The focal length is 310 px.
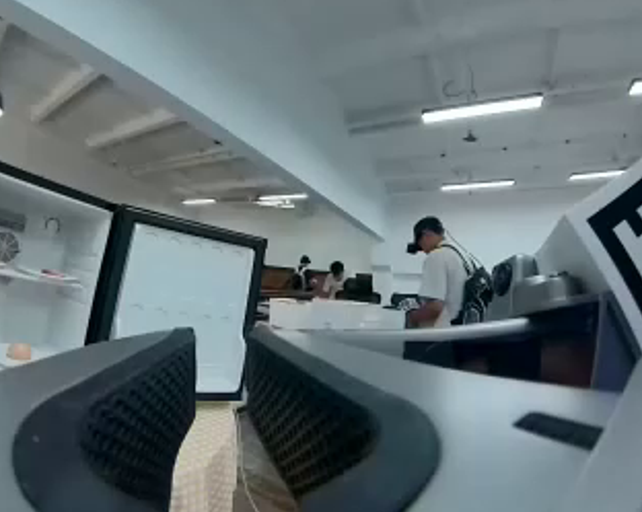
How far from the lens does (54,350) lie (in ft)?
2.051

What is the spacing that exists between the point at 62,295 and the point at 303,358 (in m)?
0.861

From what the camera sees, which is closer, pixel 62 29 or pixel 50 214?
pixel 50 214

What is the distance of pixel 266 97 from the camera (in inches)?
102.38

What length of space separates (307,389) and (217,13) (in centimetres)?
279.1

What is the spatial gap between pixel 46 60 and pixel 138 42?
9.179ft

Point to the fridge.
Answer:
[7, 260]

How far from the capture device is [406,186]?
616.2cm

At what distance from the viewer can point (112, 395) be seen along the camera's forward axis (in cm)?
6.9

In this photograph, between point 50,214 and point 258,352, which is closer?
point 258,352

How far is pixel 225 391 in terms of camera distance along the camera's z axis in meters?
0.798

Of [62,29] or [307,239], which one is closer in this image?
[62,29]

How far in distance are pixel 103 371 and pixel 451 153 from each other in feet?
19.090

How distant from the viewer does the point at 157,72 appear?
1.473 meters

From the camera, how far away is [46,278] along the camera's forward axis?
527mm

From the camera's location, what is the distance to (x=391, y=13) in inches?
102.85

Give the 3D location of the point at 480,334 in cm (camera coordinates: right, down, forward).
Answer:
(5.8, 2.9, 11.7)

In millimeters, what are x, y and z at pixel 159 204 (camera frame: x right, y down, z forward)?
(-3012, -888, 5281)
